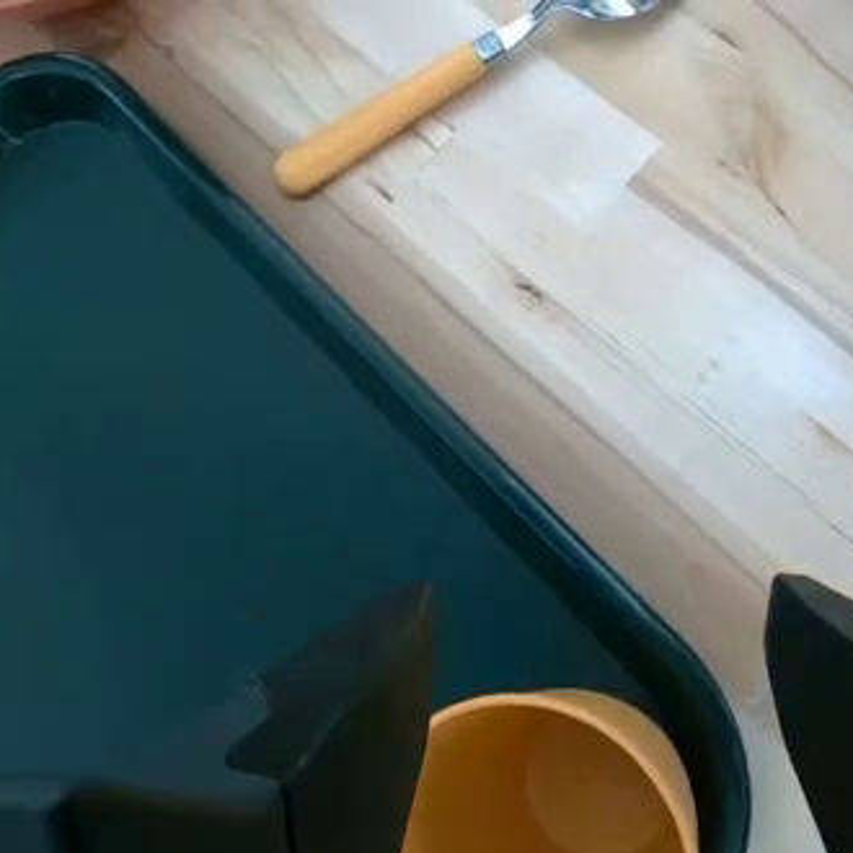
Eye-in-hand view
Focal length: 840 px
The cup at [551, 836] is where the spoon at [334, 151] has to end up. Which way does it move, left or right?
right
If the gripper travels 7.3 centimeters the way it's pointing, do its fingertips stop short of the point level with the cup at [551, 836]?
Yes
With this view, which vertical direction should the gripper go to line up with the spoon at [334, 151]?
up
